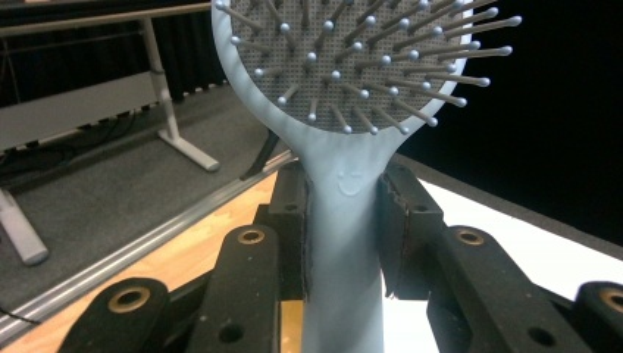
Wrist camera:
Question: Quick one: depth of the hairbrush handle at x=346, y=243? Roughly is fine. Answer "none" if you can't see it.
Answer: 0.1 m

